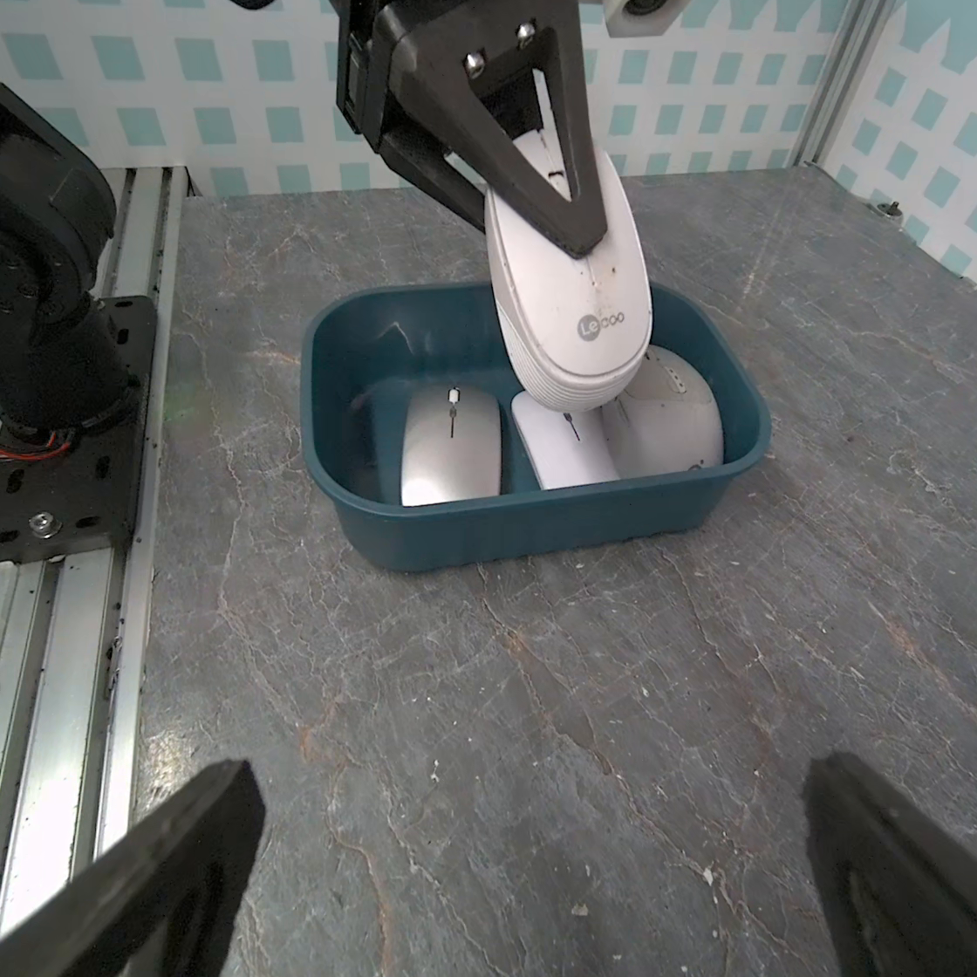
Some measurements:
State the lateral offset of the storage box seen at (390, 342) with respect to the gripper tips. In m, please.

left by 0.10 m

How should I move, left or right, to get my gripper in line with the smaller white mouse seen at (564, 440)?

right

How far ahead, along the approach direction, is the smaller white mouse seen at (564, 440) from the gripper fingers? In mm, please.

260 mm

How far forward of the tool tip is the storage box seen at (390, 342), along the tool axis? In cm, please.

31 cm

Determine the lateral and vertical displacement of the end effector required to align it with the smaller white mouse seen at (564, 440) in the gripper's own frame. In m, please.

right by 0.02 m, then down by 0.05 m

